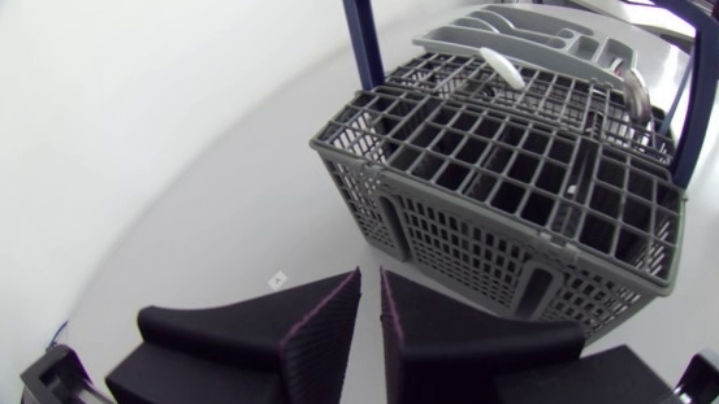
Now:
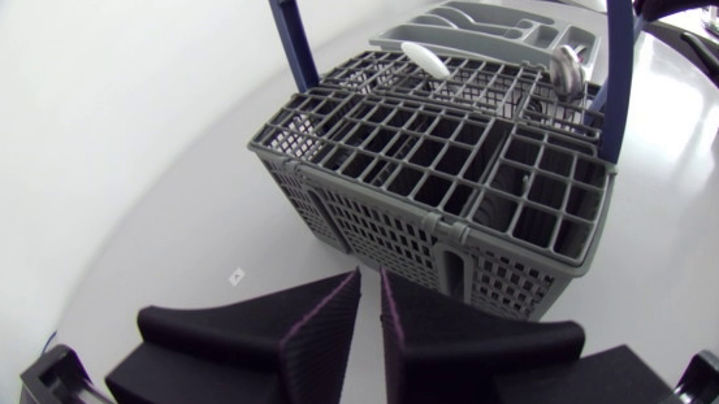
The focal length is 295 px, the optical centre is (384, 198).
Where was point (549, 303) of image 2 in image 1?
[622, 319]
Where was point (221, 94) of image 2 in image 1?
[253, 86]
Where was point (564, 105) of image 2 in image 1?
[636, 128]
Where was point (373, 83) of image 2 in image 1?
[446, 87]
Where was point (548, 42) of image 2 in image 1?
[589, 53]
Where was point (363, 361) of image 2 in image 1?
hidden
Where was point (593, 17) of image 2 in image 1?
[629, 29]
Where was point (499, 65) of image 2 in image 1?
[570, 80]
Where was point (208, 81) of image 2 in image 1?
[240, 71]
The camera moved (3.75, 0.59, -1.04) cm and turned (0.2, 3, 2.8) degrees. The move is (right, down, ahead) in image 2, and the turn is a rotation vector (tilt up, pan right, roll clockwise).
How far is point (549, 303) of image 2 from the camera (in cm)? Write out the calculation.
Match in image 1: (622, 319)
Lens distortion: too large to triangulate
Depth by eye ≈ 11.8 cm
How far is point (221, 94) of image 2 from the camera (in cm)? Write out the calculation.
Match in image 1: (253, 86)
Lens distortion: too large to triangulate
Depth by eye ≈ 53.2 cm
